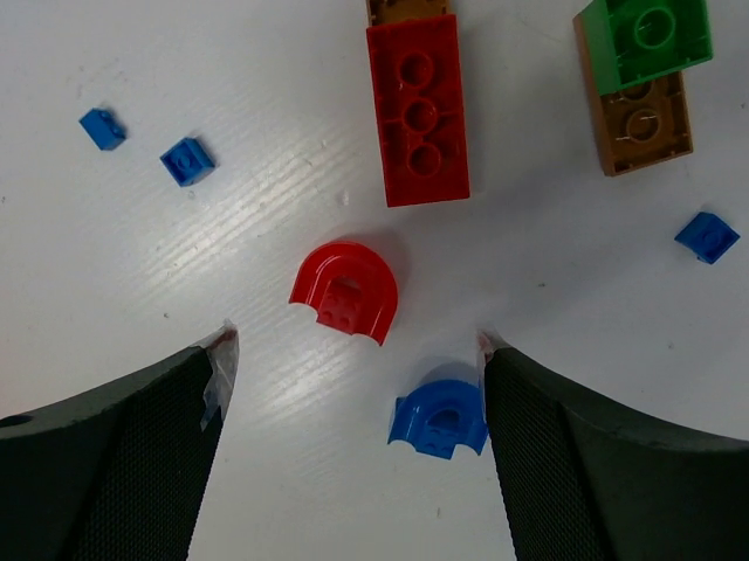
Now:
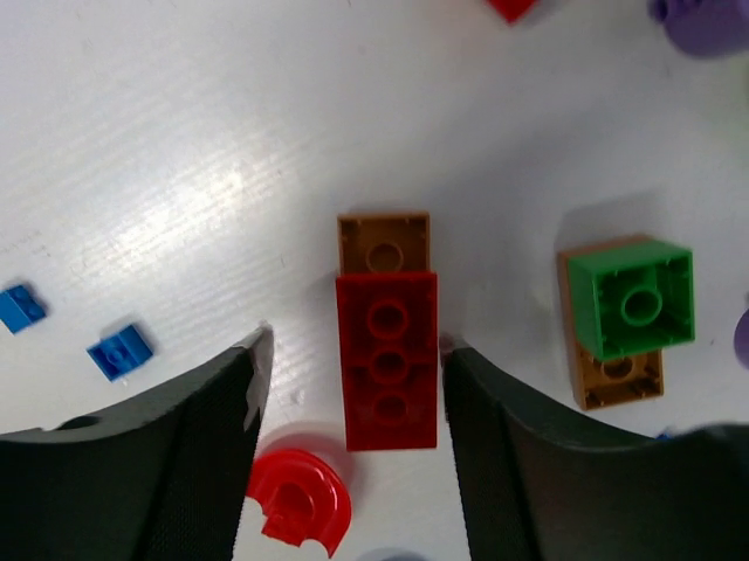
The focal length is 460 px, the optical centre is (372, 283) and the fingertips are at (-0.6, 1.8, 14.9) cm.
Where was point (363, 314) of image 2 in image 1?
[392, 66]
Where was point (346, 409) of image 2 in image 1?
[385, 168]
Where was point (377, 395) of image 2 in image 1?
[411, 148]
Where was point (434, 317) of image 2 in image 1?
[457, 61]
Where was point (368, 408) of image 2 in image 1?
[403, 164]
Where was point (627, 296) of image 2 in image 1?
[640, 17]
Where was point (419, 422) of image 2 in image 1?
[452, 173]
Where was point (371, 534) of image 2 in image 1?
[419, 338]
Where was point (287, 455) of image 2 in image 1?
[336, 249]
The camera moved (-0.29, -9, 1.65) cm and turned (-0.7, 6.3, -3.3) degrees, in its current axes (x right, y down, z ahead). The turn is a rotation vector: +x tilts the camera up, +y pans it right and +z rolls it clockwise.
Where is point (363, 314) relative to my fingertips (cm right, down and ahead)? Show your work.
Match in image 1: (392, 66)
Lens distortion: small
Without the rotation = (392, 66) rotated by (0.7, -6.3, 3.3) degrees = (354, 59)
Shift in y = 59 − 314 = -255 px
Pixels from centre = 59 − 283 = -224 px
Depth = (focal length × move down − pixels from centre × move ahead) / shift = (460 × (-9) − (-224) × 1.65) / (-255) = (-4140 − (-369.6)) / (-255) = -3770.4 / (-255) = 14.8 cm
Right of the camera = (x − centre x) × depth / focal length = (363 − 372) × 14.8 / 460 = -0.3 cm
Down from the camera = (y − centre y) × depth / focal length = (314 − 283) × 14.8 / 460 = 1.0 cm
From the fingertips = (right, down, depth) − fingertips = (-0.3, 1.0, 14.8) − (-0.6, 1.8, 14.9) = (0.3, -0.8, -0.1) cm
Between the fingers? maybe
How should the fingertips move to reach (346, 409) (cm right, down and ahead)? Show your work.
Match in image 1: (385, 168)
Lens distortion: small
Without the rotation = (385, 168) rotated by (0.7, -6.3, 3.3) degrees = (341, 161)
Shift in y = 161 − 409 = -248 px
Pixels from centre = 161 − 283 = -122 px
Depth = (focal length × move down − pixels from centre × move ahead) / shift = (460 × (-9) − (-122) × 1.65) / (-248) = (-4140 − (-201.3)) / (-248) = -3938.7 / (-248) = 15.9 cm
Right of the camera = (x − centre x) × depth / focal length = (346 − 372) × 15.9 / 460 = -0.9 cm
Down from the camera = (y − centre y) × depth / focal length = (409 − 283) × 15.9 / 460 = 4.4 cm
From the fingertips = (right, down, depth) − fingertips = (-0.9, 4.4, 15.9) − (-0.6, 1.8, 14.9) = (-0.3, 2.6, 1.0) cm
Between the fingers? no
